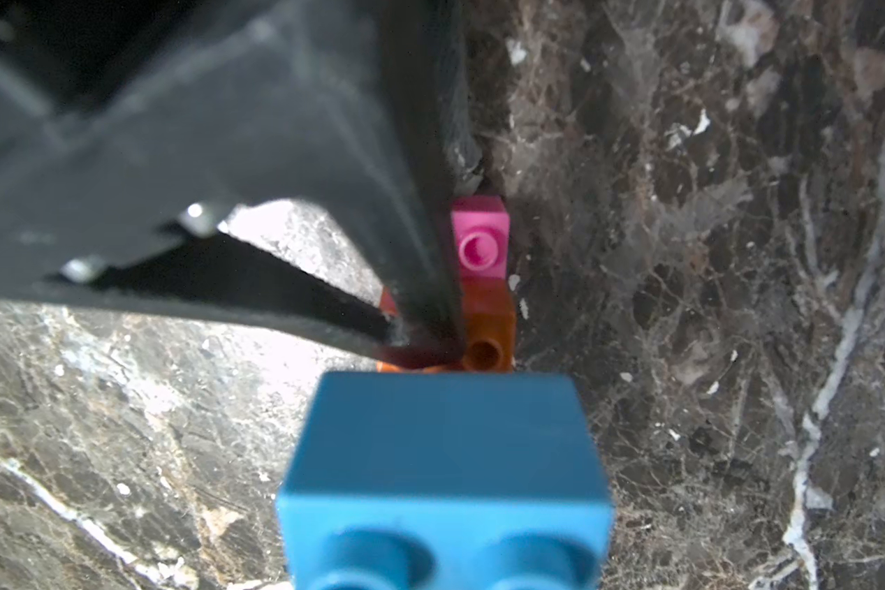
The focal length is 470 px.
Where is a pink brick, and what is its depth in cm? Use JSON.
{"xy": [478, 211], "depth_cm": 11.3}
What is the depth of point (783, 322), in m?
0.148
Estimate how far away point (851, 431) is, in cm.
16.2
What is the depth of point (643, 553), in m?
0.183
